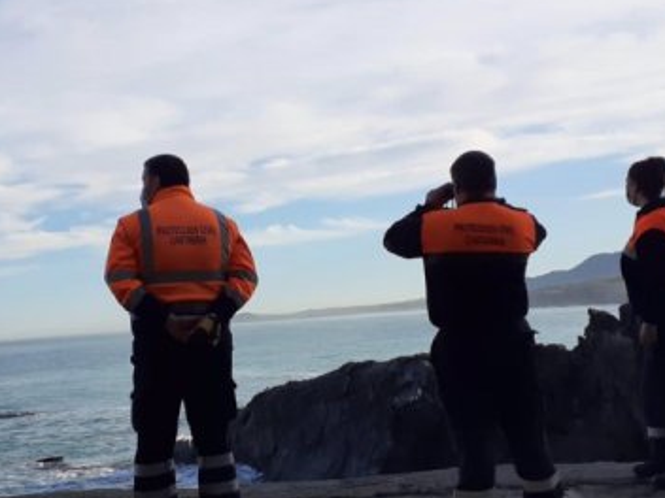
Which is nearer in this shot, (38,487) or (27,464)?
(38,487)

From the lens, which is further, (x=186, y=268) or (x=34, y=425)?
(x=34, y=425)

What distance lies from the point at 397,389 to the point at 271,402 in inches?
238

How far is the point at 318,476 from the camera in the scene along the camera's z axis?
23.9 metres

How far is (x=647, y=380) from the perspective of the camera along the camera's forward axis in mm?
6879

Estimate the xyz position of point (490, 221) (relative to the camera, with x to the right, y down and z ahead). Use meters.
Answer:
(0.90, -0.16, 5.49)

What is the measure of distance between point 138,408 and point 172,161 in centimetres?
147

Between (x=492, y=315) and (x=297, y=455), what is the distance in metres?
20.8

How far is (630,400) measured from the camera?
1899 cm

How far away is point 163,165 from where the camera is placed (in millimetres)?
5601

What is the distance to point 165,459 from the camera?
17.5 feet

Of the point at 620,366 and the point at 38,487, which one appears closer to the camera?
the point at 620,366

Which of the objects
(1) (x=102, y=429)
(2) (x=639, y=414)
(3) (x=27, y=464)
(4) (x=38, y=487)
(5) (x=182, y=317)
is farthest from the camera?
(1) (x=102, y=429)

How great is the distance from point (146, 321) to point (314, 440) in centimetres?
2048

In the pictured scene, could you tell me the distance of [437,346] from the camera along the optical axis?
5.65 meters

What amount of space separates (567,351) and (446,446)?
11.0 feet

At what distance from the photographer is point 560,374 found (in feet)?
66.9

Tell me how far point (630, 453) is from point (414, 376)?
543cm

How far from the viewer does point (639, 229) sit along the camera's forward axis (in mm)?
6673

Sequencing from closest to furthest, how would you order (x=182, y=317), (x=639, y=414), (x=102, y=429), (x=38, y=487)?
(x=182, y=317)
(x=639, y=414)
(x=38, y=487)
(x=102, y=429)

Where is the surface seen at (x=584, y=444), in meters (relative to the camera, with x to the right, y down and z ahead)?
(5.08, 3.95, 19.45)

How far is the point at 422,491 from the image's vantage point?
7128 mm

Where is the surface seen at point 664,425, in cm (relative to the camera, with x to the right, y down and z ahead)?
(234, 125, 682)
